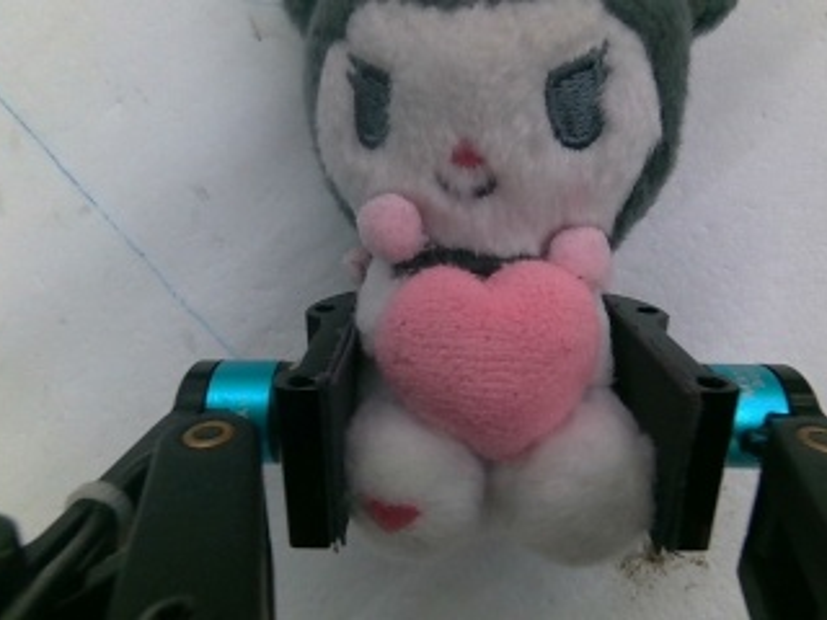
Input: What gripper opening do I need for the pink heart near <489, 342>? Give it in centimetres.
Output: Roughly 2.4 cm.
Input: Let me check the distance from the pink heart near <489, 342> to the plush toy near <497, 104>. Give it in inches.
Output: Close to 1.2 in.
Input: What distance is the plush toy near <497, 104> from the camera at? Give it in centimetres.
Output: It's about 7.0 cm away.
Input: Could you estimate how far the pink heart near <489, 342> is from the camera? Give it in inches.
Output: It's about 2.7 in away.
